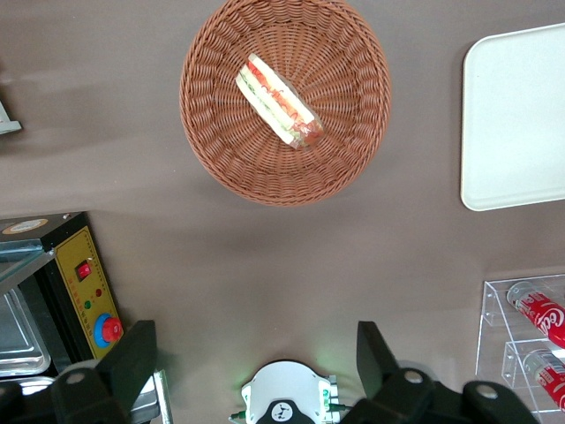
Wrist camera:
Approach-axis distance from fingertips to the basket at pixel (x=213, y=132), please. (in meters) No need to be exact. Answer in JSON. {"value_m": 0.38}
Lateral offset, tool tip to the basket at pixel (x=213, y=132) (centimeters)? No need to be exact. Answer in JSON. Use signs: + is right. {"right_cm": -10}
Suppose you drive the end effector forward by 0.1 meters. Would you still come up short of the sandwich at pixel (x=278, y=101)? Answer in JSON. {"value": true}
